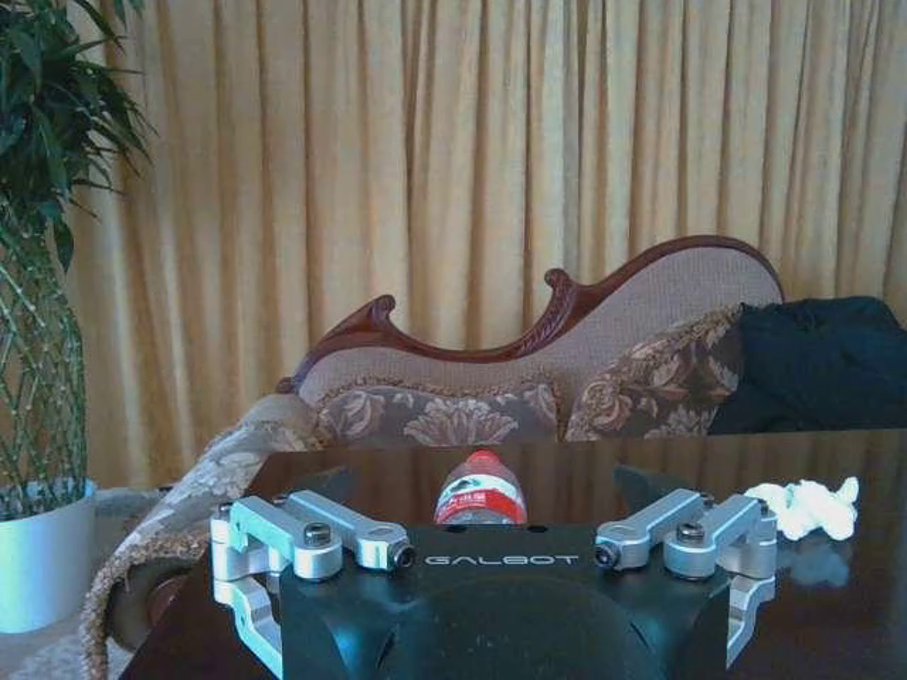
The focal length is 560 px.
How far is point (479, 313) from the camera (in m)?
2.352
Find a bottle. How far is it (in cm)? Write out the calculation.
Position in the image: (479, 496)
Opposite edges: (442, 487), (520, 487)
Apparent size = 520 - 442 = 78 px
Actual size ≈ 5.5 cm
Distance from the camera = focal length × actual size / apparent size = 560 × 5.5 / 78 = 39.5 cm
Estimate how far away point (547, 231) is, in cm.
227.1
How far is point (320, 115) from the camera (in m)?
2.151
